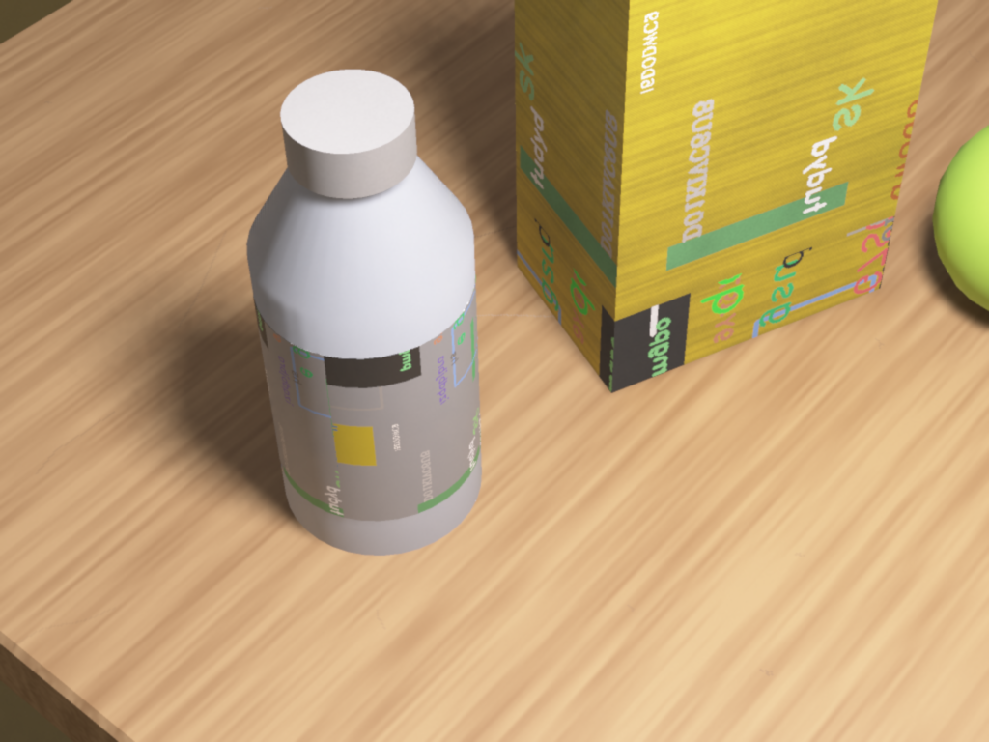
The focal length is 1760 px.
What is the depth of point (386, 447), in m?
0.439
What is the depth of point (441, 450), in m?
0.449
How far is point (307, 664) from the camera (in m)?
0.448
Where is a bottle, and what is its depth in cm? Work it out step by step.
Location: (367, 322)
Edge pixels: (259, 328), (475, 295)
Apparent size = sqrt((475 - 259)**2 + (328 - 295)**2) = 219 px
Physical size ~ 5.3 cm
Distance from the camera = focal length * physical size / apparent size = 1760 * 5.3 / 219 = 42.6 cm
